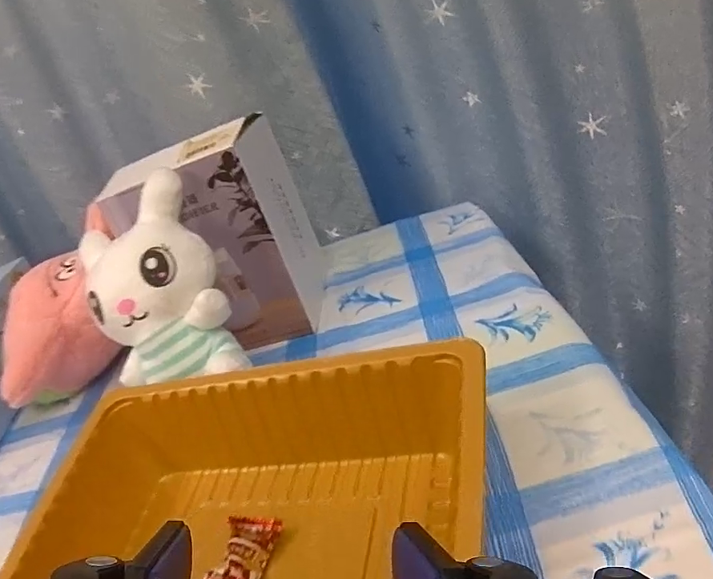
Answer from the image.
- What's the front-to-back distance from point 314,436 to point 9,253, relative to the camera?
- It's 449 millimetres deeper.
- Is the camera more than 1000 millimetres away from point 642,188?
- no
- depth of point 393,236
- Roughly 655 millimetres from the viewpoint.
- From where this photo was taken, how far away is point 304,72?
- Depth: 620 millimetres.
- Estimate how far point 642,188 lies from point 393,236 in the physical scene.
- I'd say 288 millimetres.
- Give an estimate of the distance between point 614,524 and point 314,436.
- Approximately 190 millimetres.
